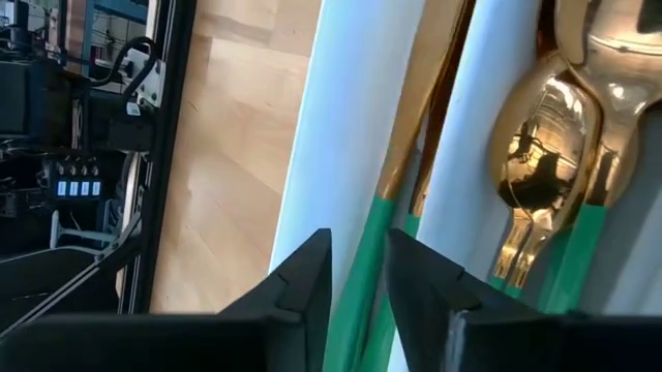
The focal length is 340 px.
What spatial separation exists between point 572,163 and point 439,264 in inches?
2.25

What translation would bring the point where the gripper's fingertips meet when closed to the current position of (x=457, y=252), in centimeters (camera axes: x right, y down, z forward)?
(3.8, 0.7, 1.9)

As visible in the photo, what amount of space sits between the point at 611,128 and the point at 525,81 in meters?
0.029

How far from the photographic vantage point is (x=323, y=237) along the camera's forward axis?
9.2 centimetres

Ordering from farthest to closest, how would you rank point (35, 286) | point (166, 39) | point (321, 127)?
point (35, 286)
point (166, 39)
point (321, 127)

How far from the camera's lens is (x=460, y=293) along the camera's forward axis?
0.206ft

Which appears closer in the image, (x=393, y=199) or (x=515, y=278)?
(x=515, y=278)

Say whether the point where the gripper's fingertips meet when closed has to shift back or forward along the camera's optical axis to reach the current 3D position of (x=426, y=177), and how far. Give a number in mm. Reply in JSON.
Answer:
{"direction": "forward", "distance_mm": 35}

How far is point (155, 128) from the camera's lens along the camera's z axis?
389mm

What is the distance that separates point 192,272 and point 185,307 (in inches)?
1.94

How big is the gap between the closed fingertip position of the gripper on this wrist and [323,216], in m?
0.056

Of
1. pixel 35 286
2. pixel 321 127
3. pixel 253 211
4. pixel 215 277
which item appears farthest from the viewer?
pixel 35 286

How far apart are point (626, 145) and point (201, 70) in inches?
14.37

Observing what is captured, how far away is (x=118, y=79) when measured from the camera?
38.4 cm

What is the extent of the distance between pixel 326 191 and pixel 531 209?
85mm

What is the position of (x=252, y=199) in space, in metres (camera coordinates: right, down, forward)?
(-0.063, 0.012, 0.275)

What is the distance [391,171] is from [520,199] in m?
0.058

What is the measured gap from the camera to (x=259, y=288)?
65 millimetres

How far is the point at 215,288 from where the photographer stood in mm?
327

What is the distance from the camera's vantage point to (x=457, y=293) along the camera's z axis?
6.3 centimetres

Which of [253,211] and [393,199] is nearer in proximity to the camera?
[393,199]

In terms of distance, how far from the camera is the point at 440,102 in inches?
5.55

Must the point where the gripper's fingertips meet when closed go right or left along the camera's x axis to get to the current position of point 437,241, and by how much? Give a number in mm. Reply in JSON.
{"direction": "right", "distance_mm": 29}

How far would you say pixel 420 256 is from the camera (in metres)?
0.080

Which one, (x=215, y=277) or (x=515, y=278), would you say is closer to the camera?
(x=515, y=278)

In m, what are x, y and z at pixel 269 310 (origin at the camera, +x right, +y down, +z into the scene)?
(-0.010, 0.021, 0.056)

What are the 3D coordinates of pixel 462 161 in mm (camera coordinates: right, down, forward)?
(46, -8, 117)
